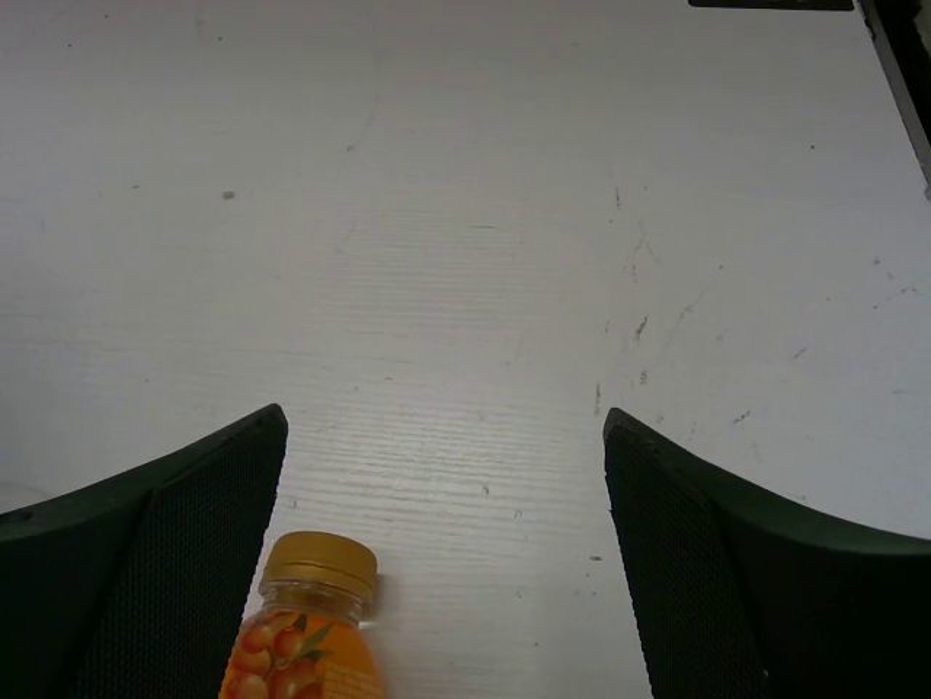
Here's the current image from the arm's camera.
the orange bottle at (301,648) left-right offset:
4.2 cm to the left
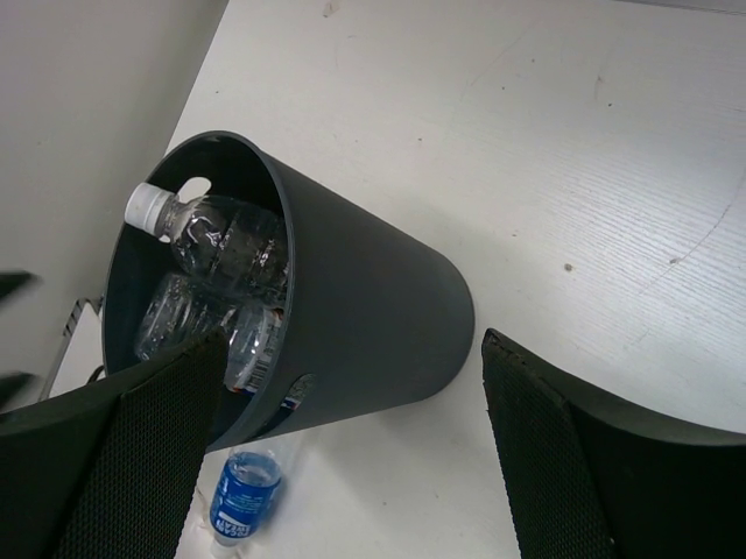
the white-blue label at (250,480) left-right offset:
12.7 cm to the left
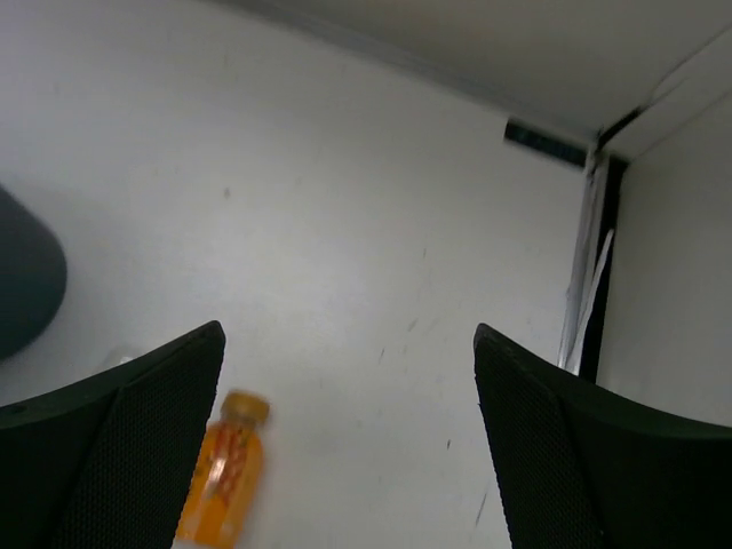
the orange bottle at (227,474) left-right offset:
9.8 cm to the left
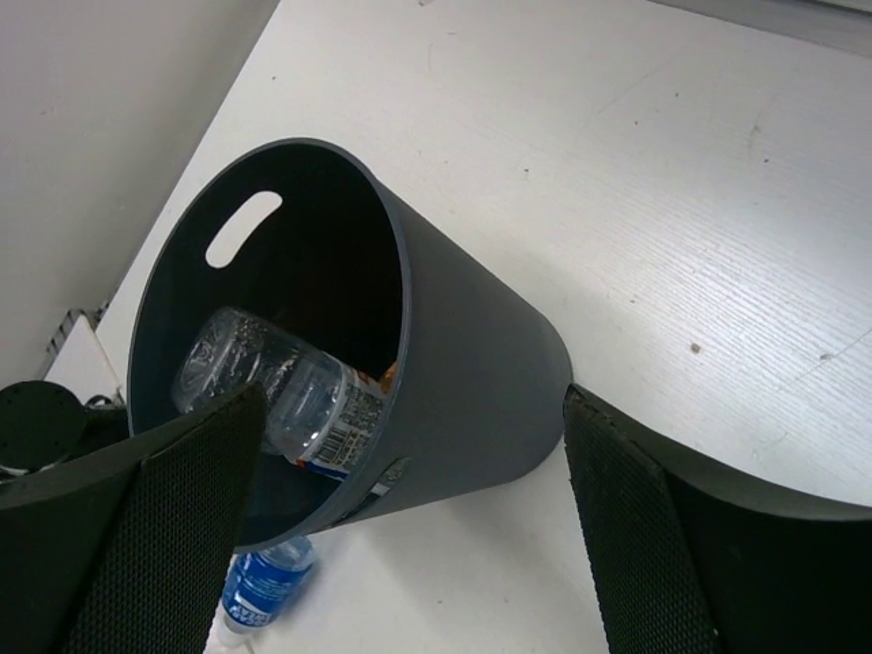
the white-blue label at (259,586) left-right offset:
15.0 cm to the left
